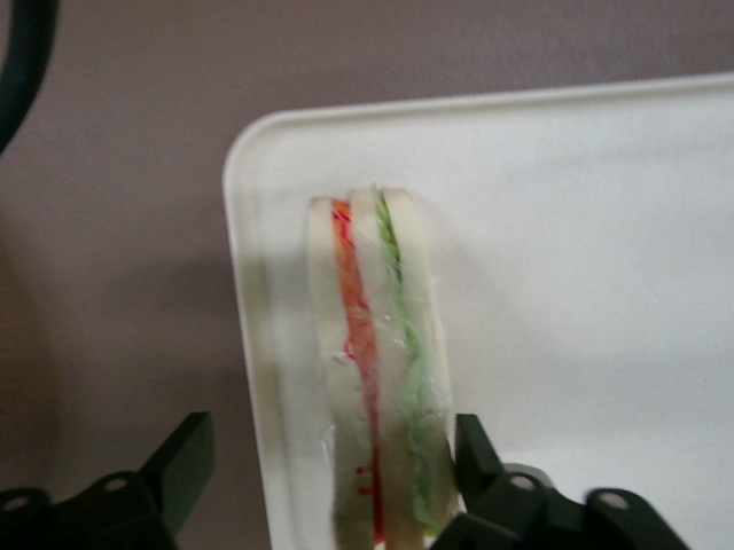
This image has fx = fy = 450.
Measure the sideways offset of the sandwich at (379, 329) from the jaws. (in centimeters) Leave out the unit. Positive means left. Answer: -1.5
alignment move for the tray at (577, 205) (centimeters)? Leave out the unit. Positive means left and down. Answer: -10.8, -7.9
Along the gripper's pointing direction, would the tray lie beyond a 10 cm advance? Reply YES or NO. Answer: NO
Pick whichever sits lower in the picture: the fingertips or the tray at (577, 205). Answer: the fingertips
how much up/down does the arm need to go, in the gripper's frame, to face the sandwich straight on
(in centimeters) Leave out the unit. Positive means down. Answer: -3.7
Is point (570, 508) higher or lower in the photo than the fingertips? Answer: lower
